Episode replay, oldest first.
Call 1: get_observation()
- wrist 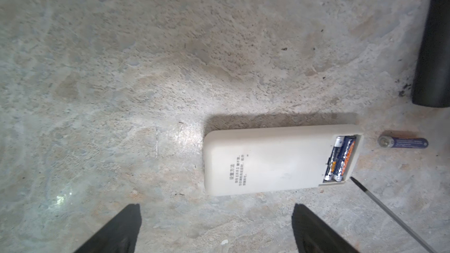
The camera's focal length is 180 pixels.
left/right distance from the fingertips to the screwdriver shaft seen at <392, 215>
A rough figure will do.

Right 22cm.

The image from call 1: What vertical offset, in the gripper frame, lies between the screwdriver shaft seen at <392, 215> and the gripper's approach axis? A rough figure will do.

Down 11cm.

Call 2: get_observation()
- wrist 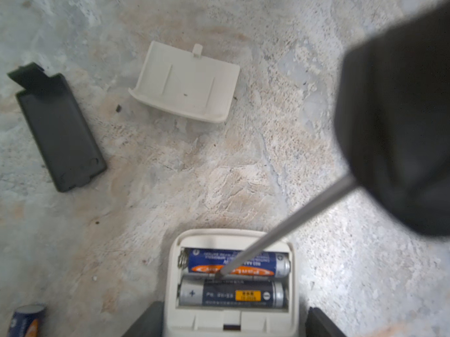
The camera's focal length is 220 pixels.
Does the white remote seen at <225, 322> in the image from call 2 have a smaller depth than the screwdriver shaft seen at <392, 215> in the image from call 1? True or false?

True.

